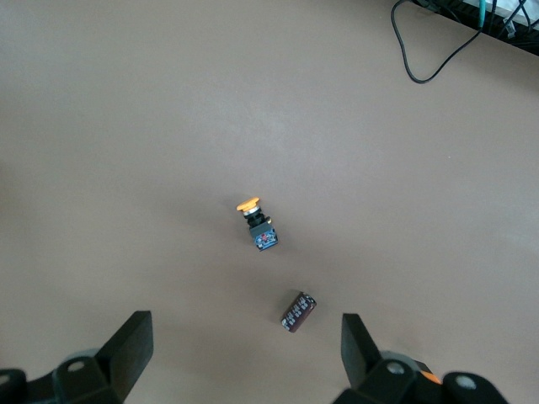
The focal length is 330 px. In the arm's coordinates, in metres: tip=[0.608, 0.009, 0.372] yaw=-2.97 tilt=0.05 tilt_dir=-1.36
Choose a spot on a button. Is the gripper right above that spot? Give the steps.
Button: pixel (257, 220)
Going straight down, the gripper lands at: (263, 226)
Offset right in the image ~ -0.008 m
Offset up in the image ~ 0.010 m
Image right, in the arm's axes = (cos(yaw), sin(yaw)) = (cos(-2.97), sin(-2.97)) = (-0.985, -0.171)
Image up, in the arm's axes = (-sin(yaw), cos(yaw)) = (0.171, -0.985)
Move = offset right * image right + offset up * image up = -0.008 * (-0.985, -0.171) + 0.010 * (0.171, -0.985) = (0.010, -0.008) m
New position = tip + move = (0.608, 0.009) + (0.010, -0.008) = (0.618, 0.001) m
Length of the move = sqrt(0.010**2 + (-0.008)**2) = 0.013 m
Lined up (within 0.02 m)? 0.013 < 0.02, so yes
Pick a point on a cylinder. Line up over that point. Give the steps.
Cylinder: pixel (299, 312)
Going straight down, the gripper lands at: (263, 226)
Offset right in the image ~ 0.057 m
Offset up in the image ~ -0.142 m
Image right, in the arm's axes = (cos(yaw), sin(yaw)) = (cos(-2.97), sin(-2.97)) = (-0.985, -0.171)
Image up, in the arm's axes = (-sin(yaw), cos(yaw)) = (0.171, -0.985)
Move = offset right * image right + offset up * image up = 0.057 * (-0.985, -0.171) + (-0.142) * (0.171, -0.985) = (-0.080, 0.130) m
New position = tip + move = (0.608, 0.009) + (-0.080, 0.130) = (0.528, 0.139) m
Length of the move = sqrt((-0.080)**2 + 0.130**2) = 0.153 m
Lined up before moving (within 0.02 m)? 0.153 >= 0.02, so no
